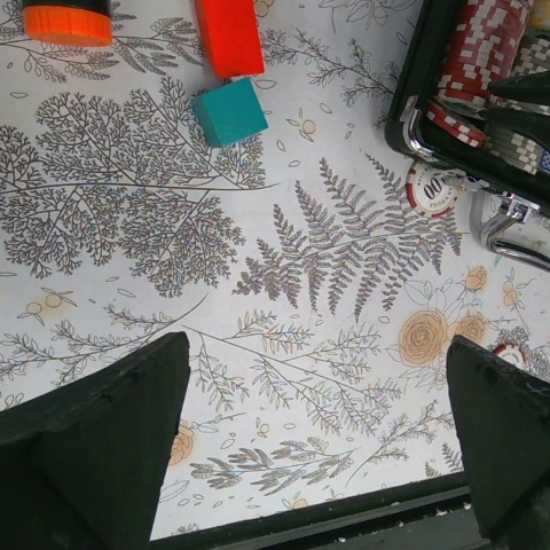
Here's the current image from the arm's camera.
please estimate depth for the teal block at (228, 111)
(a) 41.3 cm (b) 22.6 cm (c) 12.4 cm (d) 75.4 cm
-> (b)
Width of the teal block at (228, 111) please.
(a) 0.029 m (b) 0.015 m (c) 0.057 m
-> (a)
